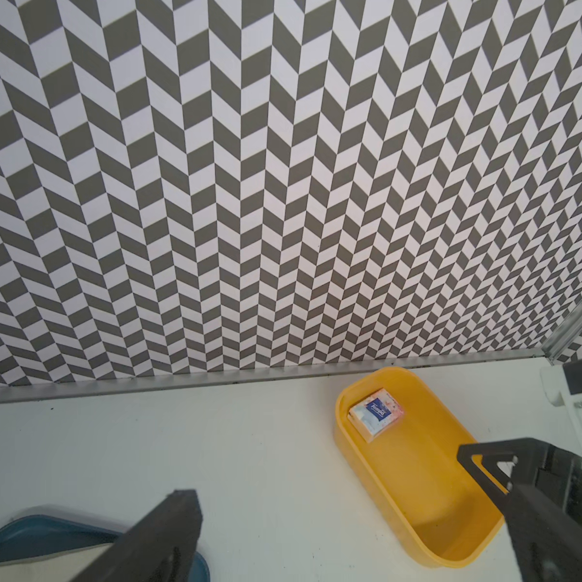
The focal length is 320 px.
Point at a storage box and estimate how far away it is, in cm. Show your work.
Position in the image: (424, 482)
Endpoints: (372, 499), (470, 434)
Size in the image = √((470 − 372)² + (499 − 434)²) = 118 px
Actual size ≈ 16.9 cm
Distance from the camera = focal length × actual size ÷ size in the image = 320 × 16.9 ÷ 118 = 45.8 cm
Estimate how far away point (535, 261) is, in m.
0.56
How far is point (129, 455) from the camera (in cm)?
41.3
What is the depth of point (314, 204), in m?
0.37
